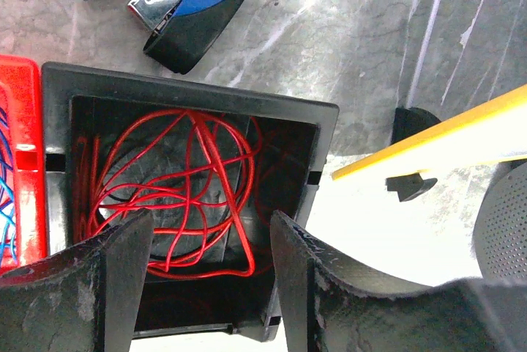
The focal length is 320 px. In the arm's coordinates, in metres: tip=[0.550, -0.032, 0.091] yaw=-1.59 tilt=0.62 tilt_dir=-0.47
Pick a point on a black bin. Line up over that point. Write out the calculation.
Black bin: pixel (220, 306)
Going straight down, the gripper lands at: (185, 174)
Error right in the picture ≈ 0.020 m
Error up in the picture ≈ -0.098 m
Picture right, in the arm's axes = (cos(yaw), sin(yaw)) = (cos(-1.59), sin(-1.59)) = (-0.019, -1.000)
Picture up, in the arm's axes = (-sin(yaw), cos(yaw)) = (1.000, -0.019)
Move = error right · picture right + error up · picture up = 0.020 · (-0.019, -1.000) + (-0.098) · (1.000, -0.019) = (-0.098, -0.018) m
Target = tip + move = (0.550, -0.032) + (-0.098, -0.018) = (0.452, -0.050) m
Length of the move = √((-0.098)² + (-0.018)²) = 0.100 m
Lined up before moving (within 0.02 m)? 0.100 ≥ 0.02, so no
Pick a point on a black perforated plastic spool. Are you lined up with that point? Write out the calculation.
Black perforated plastic spool: pixel (505, 221)
Going straight down, the gripper lands at: (185, 174)
Error right in the picture ≈ 0.303 m
Error up in the picture ≈ -0.069 m
Picture right, in the arm's axes = (cos(yaw), sin(yaw)) = (cos(-1.59), sin(-1.59)) = (-0.019, -1.000)
Picture up, in the arm's axes = (-sin(yaw), cos(yaw)) = (1.000, -0.019)
Move = error right · picture right + error up · picture up = 0.303 · (-0.019, -1.000) + (-0.069) · (1.000, -0.019) = (-0.075, -0.302) m
Target = tip + move = (0.550, -0.032) + (-0.075, -0.302) = (0.475, -0.334) m
Length of the move = √((-0.075)² + (-0.302)²) = 0.311 m
Lined up (within 0.02 m)? 0.311 ≥ 0.02, so no
